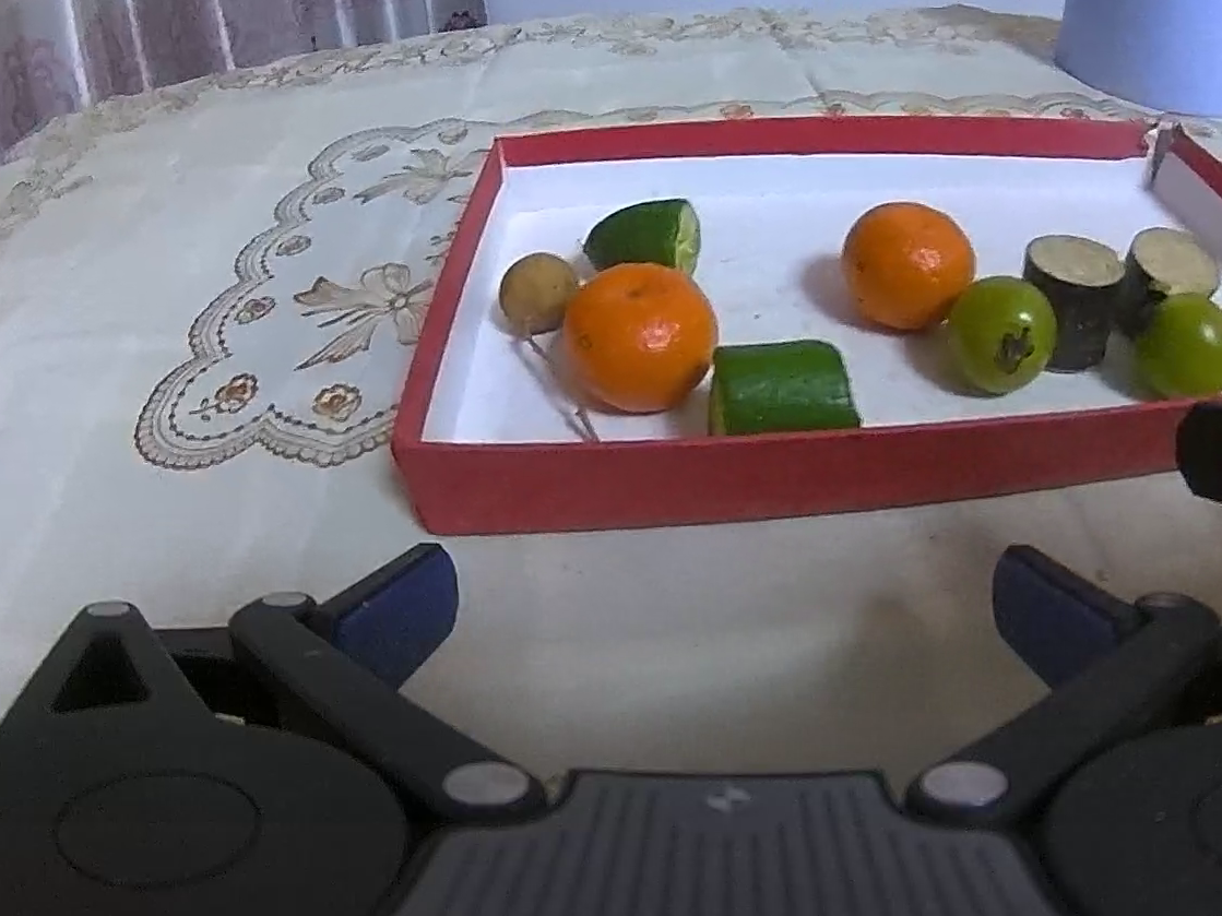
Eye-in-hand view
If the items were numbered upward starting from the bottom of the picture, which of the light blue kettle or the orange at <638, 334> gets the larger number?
the light blue kettle
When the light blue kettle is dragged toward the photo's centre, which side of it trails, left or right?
right
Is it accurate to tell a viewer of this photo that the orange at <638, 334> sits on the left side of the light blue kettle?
yes
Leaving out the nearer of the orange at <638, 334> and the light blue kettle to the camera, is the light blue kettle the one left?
yes
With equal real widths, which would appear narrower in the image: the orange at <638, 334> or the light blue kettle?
the light blue kettle
